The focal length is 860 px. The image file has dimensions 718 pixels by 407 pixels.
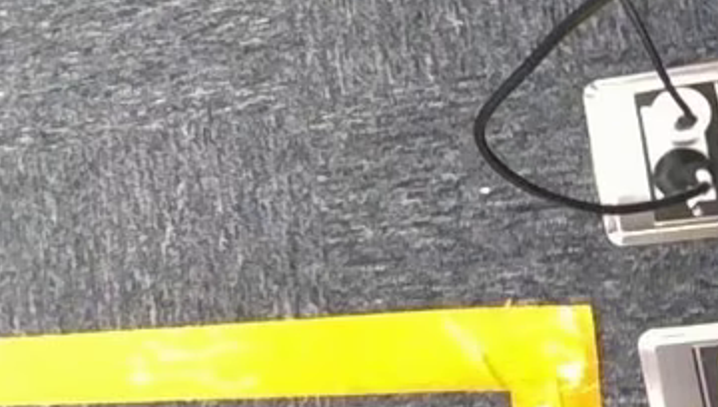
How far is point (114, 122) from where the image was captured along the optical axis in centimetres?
64.9

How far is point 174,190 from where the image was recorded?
0.642m

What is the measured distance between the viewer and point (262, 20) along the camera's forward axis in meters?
0.633

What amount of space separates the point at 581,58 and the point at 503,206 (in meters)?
0.110

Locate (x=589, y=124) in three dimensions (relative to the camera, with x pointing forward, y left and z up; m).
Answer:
(0.599, -0.146, 0.052)

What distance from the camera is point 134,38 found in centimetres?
64.7

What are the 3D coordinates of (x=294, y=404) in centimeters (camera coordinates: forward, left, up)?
(62.7, 4.9, -14.3)

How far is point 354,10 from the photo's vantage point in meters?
0.624

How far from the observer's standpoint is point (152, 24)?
645 millimetres

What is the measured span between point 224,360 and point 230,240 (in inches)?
3.48

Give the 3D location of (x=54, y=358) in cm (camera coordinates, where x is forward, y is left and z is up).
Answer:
(65.5, 24.0, -12.3)

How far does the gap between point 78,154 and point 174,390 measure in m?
0.196

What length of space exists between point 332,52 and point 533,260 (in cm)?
19.8

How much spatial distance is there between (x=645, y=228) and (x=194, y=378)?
32.6 centimetres

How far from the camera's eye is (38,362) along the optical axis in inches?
25.88

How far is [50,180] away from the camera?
25.86 inches

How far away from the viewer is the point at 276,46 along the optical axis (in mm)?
632

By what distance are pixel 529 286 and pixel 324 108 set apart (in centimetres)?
18.4
